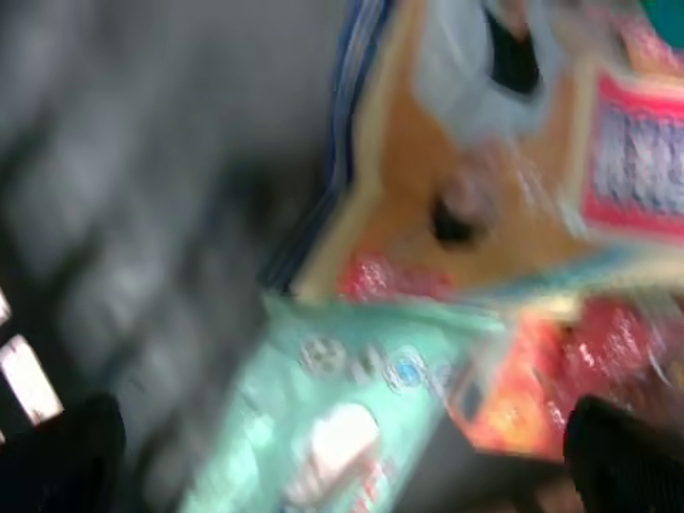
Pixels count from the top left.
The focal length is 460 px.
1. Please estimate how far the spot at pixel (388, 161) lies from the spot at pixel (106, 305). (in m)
0.101 m
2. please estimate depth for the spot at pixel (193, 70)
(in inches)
5.2 in
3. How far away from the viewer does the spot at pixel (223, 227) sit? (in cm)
14.9 cm
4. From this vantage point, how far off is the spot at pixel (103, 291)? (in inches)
5.8 in
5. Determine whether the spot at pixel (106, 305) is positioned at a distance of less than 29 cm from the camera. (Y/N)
Y
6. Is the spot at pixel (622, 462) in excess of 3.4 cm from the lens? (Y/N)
Y
